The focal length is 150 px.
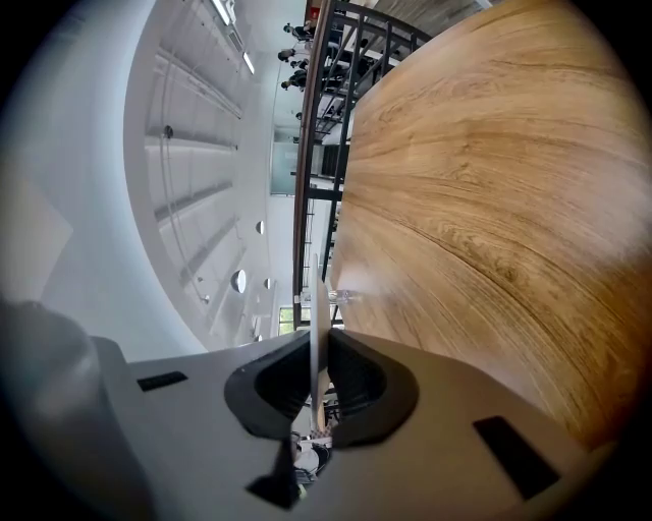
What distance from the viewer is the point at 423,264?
0.850ft

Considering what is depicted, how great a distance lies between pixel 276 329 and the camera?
5.704 m

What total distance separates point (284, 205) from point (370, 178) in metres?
6.060

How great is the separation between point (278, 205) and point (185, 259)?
4.117m

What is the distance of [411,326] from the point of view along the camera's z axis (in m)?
0.277

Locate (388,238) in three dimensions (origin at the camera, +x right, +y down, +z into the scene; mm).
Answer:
(157, -42, 370)

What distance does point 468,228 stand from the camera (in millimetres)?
172

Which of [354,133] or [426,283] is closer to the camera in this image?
[426,283]

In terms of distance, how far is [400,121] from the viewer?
285mm

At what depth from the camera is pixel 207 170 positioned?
324.1cm

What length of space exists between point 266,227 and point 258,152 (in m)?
2.932

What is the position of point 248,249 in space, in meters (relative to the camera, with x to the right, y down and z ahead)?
(-2.965, -0.206, 5.490)

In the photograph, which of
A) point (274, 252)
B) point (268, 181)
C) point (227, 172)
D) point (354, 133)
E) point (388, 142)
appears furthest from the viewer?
point (274, 252)

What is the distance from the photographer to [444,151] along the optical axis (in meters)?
0.193

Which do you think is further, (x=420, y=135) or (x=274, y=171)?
(x=274, y=171)

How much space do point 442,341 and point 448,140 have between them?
33.4cm

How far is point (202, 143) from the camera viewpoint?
101.41 inches
